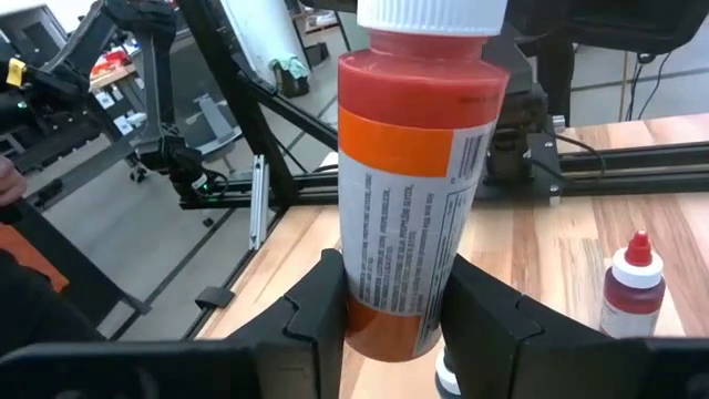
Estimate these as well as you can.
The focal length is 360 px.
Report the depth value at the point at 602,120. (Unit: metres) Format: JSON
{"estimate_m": 2.057}
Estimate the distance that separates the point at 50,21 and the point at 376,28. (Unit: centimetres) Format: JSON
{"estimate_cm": 429.1}
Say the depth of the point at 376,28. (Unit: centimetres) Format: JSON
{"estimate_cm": 6.0}
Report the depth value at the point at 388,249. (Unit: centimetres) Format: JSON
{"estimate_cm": 7.7}
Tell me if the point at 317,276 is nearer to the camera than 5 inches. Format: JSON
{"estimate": true}
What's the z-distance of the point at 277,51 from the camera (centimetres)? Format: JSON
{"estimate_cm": 391.5}
